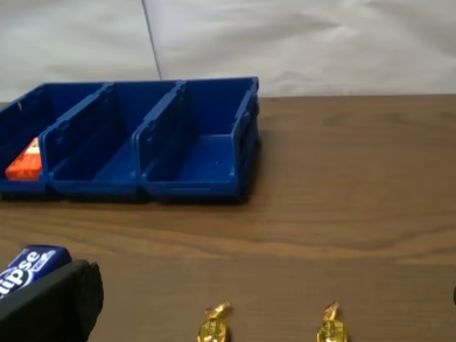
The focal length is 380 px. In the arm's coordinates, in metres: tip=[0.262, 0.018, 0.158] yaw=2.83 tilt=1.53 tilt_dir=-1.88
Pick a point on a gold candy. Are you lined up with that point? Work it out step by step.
Gold candy: pixel (332, 337)
Where the gripper would land if it went straight down: below the picture
Offset right in the picture: about 0.020 m
Offset up in the picture: about 0.083 m
Picture right, in the arm's axes = (cos(yaw), sin(yaw)) = (cos(2.83), sin(2.83)) = (-0.952, 0.307)
Picture up, in the arm's axes = (-sin(yaw), cos(yaw)) = (-0.307, -0.952)
Move = offset right * picture right + offset up * picture up = 0.020 * (-0.952, 0.307) + 0.083 * (-0.307, -0.952) = (-0.045, -0.073) m
New position = tip + move = (0.262, 0.018) + (-0.045, -0.073) = (0.217, -0.055) m
Length of the move = sqrt((-0.045)^2 + (-0.073)^2) = 0.086 m
Lined up (within 0.02 m)? 0.086 >= 0.02, so no
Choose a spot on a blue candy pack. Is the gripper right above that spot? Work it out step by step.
Blue candy pack: pixel (40, 259)
Where the gripper would land if it went straight down: below the picture
Offset right in the picture: about -0.206 m
Offset up in the picture: about 0.142 m
Picture right, in the arm's axes = (cos(yaw), sin(yaw)) = (cos(2.83), sin(2.83)) = (-0.952, 0.307)
Picture up, in the arm's axes = (-sin(yaw), cos(yaw)) = (-0.307, -0.952)
Move = offset right * picture right + offset up * picture up = -0.206 * (-0.952, 0.307) + 0.142 * (-0.307, -0.952) = (0.153, -0.198) m
New position = tip + move = (0.262, 0.018) + (0.153, -0.198) = (0.415, -0.180) m
Length of the move = sqrt(0.153^2 + (-0.198)^2) = 0.250 m
Lined up (within 0.02 m)? 0.250 >= 0.02, so no
